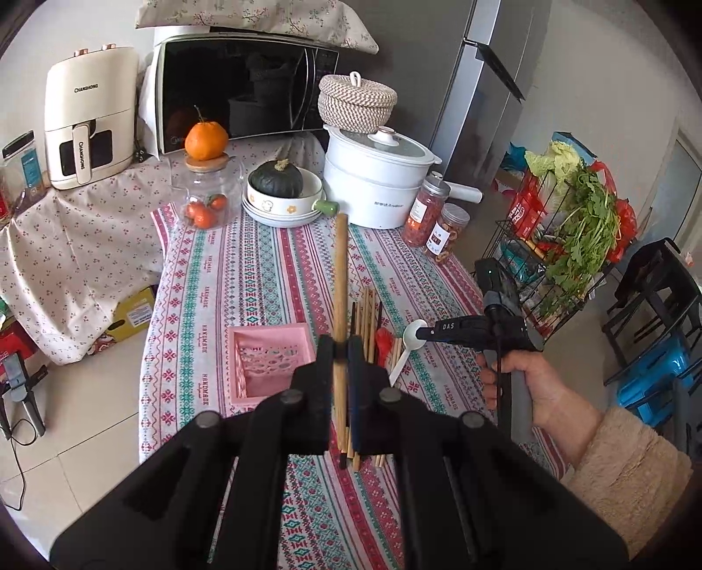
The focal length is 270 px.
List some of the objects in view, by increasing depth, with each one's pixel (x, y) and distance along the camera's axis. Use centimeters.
1. pink plastic basket: [263, 360], 26.8 cm
2. red plastic spoon: [384, 338], 36.9 cm
3. orange fruit: [205, 140], 37.4 cm
4. glass jar: [213, 187], 43.3 cm
5. woven basket: [351, 103], 44.4 cm
6. orange fruit: [205, 218], 44.9 cm
7. black microwave oven: [250, 84], 45.8 cm
8. dark green pumpkin: [281, 179], 45.9 cm
9. glass jar: [453, 219], 46.2 cm
10. white electric pot: [375, 179], 47.3 cm
11. white bowl: [310, 200], 48.0 cm
12. glass jar: [428, 204], 49.4 cm
13. orange fruit: [219, 202], 49.5 cm

